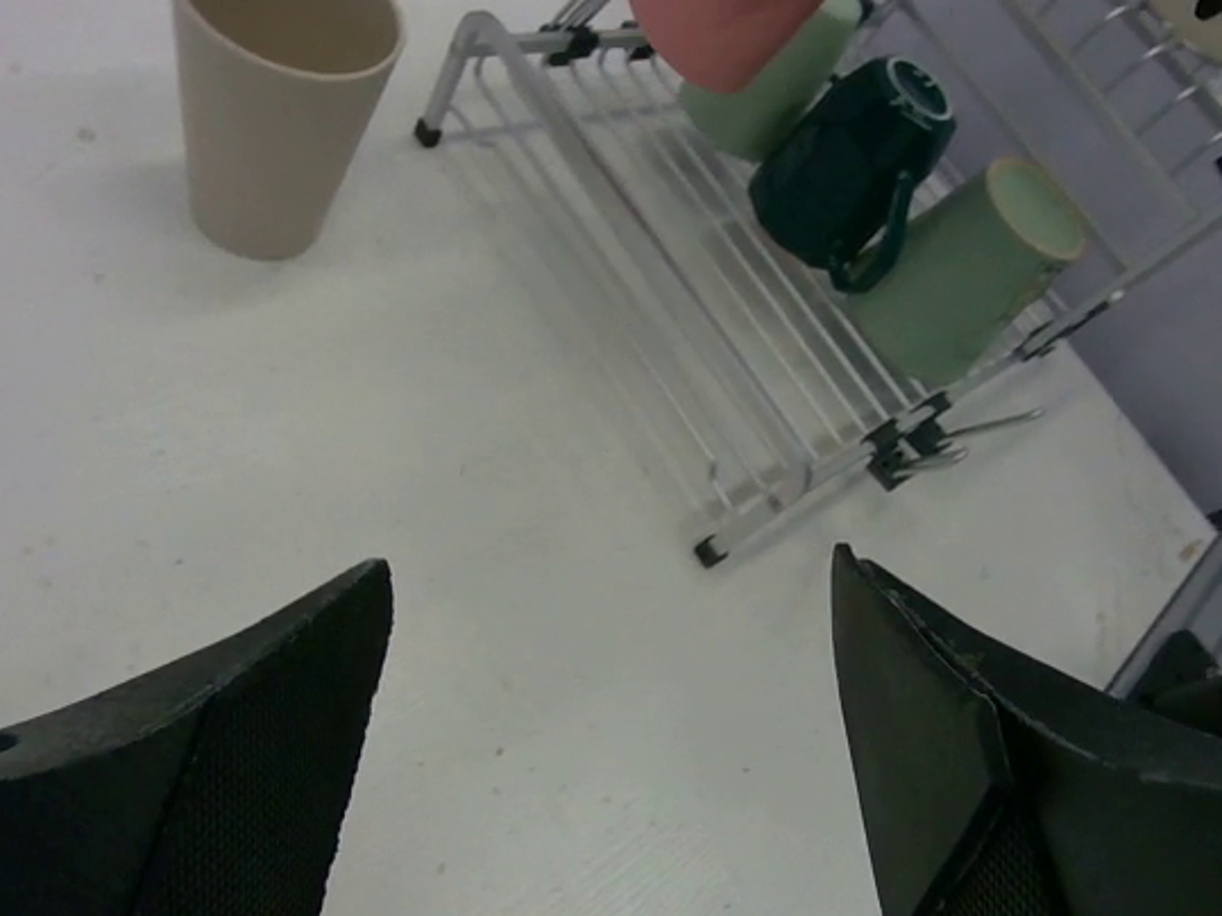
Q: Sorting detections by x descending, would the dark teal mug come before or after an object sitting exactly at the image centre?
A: Before.
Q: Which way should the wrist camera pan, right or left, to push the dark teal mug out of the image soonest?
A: Left.
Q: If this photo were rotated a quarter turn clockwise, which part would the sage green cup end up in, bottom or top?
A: Bottom.
